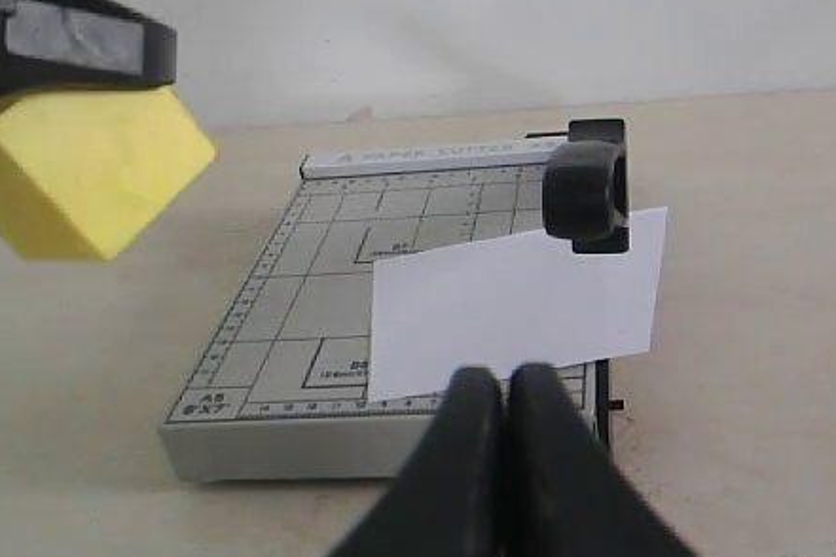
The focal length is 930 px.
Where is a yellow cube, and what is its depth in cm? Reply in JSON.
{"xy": [67, 169], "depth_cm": 28.0}
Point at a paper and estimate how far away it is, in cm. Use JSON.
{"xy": [455, 324], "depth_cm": 41.0}
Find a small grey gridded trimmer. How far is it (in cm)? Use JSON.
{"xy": [270, 410], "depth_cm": 38.4}
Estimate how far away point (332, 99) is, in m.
0.72
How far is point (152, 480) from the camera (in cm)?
41.3
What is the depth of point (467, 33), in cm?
67.9
